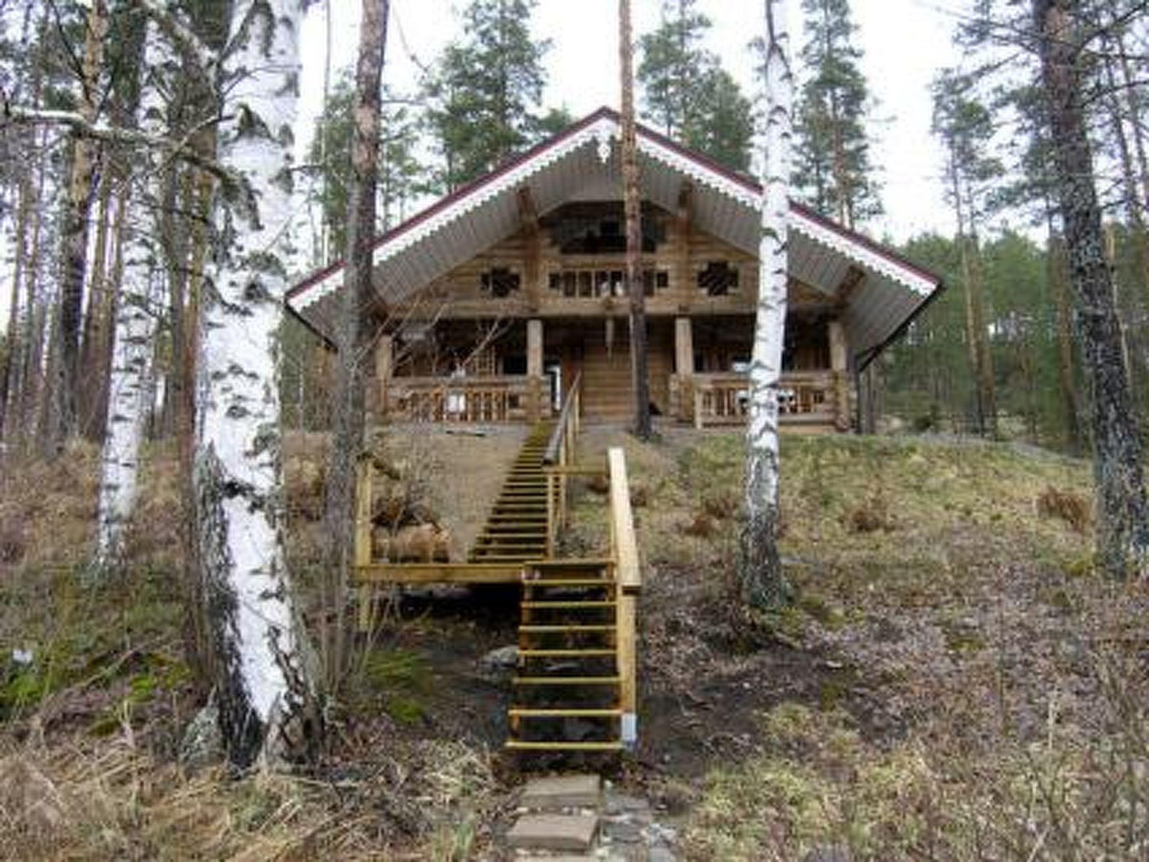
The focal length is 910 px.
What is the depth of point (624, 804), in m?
5.055
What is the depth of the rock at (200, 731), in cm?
427.3
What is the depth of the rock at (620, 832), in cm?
461.3
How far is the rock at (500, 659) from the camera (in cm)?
724.6
